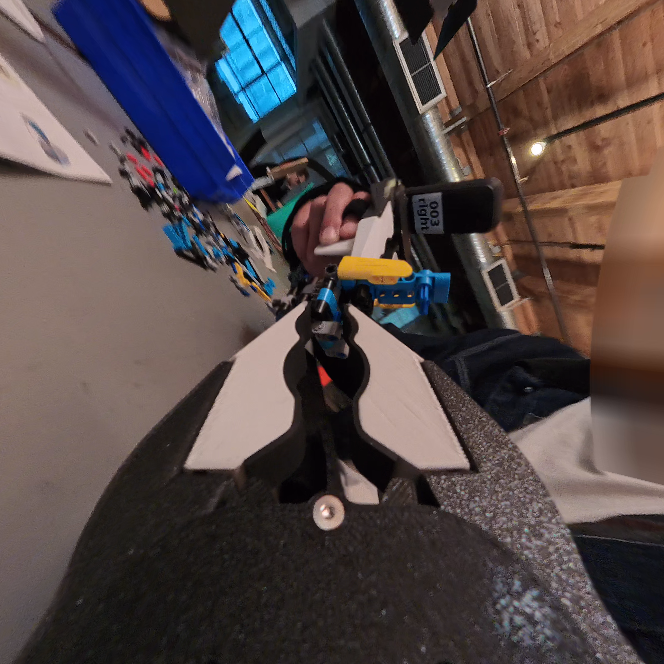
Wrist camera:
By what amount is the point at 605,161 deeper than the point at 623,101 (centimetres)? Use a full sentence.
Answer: From the camera, the point at 605,161 is more distant than the point at 623,101 by 35.3 cm.
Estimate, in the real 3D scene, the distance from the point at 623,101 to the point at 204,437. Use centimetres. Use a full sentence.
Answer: In the real scene, the point at 623,101 and the point at 204,437 are separated by 358.2 cm, point to point.
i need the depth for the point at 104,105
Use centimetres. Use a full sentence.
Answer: By my estimate, the point at 104,105 is 36.9 cm from the camera.
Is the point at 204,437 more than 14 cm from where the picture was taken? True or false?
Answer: False.
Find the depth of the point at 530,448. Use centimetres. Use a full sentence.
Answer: Along the camera's viewing axis, the point at 530,448 is 30.4 cm out.
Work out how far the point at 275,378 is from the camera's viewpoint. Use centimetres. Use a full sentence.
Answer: The camera is separated from the point at 275,378 by 8.7 cm.
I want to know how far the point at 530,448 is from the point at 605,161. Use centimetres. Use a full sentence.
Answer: The point at 530,448 and the point at 605,161 are 355.4 cm apart.
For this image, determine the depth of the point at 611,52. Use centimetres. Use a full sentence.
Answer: Seen from the camera, the point at 611,52 lies at a depth of 206.4 cm.
